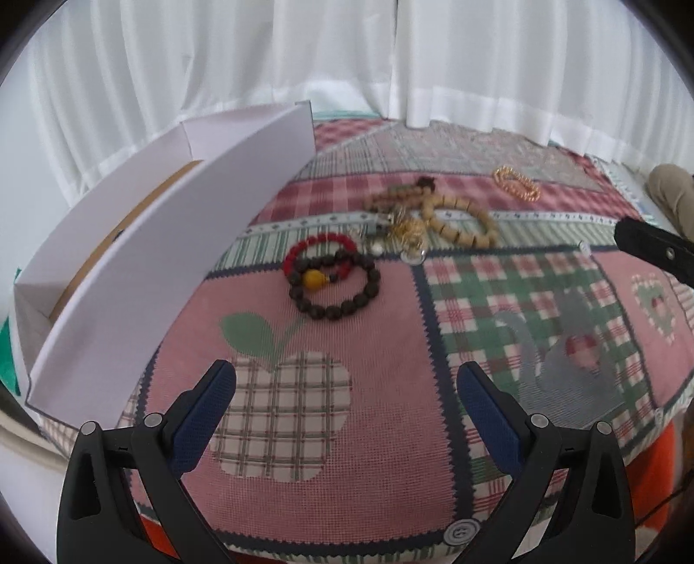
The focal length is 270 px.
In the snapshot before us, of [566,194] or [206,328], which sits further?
[566,194]

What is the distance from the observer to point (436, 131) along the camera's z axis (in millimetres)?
465

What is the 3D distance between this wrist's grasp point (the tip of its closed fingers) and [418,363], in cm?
7.5

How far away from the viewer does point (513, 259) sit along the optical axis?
237 millimetres

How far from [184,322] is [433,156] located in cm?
42.1

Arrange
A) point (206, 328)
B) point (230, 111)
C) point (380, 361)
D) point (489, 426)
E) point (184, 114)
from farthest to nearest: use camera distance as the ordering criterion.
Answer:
1. point (184, 114)
2. point (230, 111)
3. point (206, 328)
4. point (380, 361)
5. point (489, 426)

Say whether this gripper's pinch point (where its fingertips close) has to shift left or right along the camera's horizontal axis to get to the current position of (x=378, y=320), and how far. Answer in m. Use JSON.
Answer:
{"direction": "right", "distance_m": 0.026}

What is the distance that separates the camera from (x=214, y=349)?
0.199 meters

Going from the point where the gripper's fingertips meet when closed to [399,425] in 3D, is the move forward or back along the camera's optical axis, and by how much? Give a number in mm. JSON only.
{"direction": "forward", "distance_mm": 22}

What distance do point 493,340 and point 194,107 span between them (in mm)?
741

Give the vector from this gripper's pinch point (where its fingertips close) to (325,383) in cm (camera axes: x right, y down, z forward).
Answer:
(-1.3, 3.2, 4.7)

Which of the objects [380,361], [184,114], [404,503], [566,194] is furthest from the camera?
[184,114]

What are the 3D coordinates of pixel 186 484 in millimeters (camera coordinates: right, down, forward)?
(-112, 139, 125)

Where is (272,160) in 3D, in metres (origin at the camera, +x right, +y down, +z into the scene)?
(-0.091, -0.161, 0.303)

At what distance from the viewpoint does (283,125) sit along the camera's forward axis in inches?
11.64

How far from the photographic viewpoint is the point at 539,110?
1.288ft

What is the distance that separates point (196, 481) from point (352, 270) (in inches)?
8.60

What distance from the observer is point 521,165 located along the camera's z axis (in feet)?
1.228

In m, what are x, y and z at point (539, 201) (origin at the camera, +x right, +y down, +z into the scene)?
(0.286, -0.126, 0.301)

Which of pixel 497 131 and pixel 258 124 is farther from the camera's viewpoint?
pixel 497 131

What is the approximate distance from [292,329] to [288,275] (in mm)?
54

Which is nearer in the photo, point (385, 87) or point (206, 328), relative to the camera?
point (206, 328)

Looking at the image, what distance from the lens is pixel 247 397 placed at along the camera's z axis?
0.173m

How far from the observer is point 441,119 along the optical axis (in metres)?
0.505

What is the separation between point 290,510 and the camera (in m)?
0.119

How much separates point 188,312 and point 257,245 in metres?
0.102

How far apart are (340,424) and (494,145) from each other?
55.2 cm
